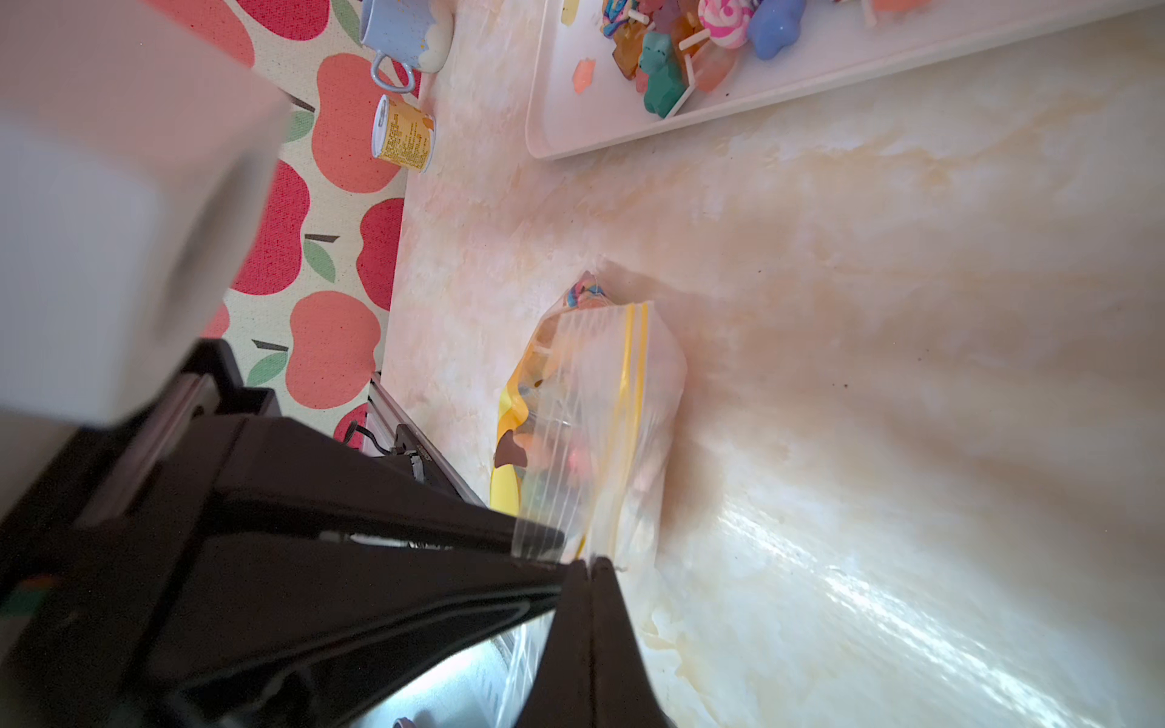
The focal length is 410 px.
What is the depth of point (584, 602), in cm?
8.0
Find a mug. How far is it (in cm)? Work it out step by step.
Location: (406, 28)
Edges: (366, 46), (449, 46)
Size in the image = 449 - 366 = 83 px
Physical size ≈ 10.0 cm
Depth = focal length × physical size / size in the image = 410 × 10.0 / 83 = 49.4 cm
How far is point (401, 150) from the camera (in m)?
0.537
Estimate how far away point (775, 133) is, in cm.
18.3
